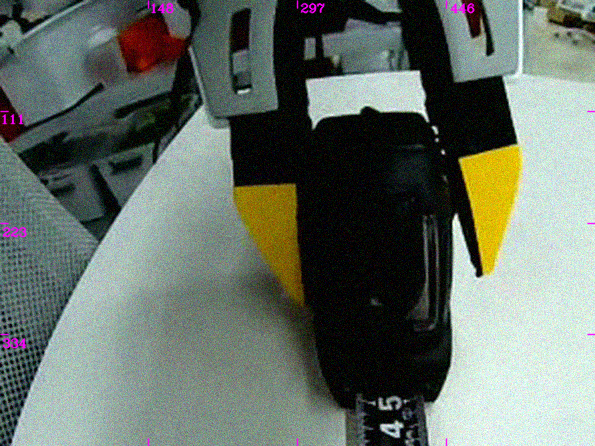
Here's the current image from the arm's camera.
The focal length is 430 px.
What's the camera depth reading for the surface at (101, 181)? About 145 cm.
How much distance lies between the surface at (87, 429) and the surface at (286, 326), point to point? About 11 cm.
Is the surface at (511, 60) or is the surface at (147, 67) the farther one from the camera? The surface at (147, 67).
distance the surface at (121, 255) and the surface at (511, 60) About 24 cm.
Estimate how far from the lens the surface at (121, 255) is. About 27 cm.
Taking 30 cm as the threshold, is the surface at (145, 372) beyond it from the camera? No.
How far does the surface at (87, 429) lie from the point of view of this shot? About 16 cm.
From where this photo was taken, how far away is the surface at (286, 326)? About 19 cm.
